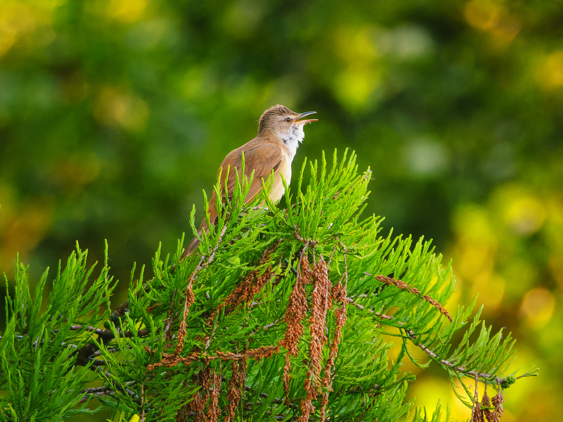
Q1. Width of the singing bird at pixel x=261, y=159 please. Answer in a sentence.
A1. I'd say 2 inches.

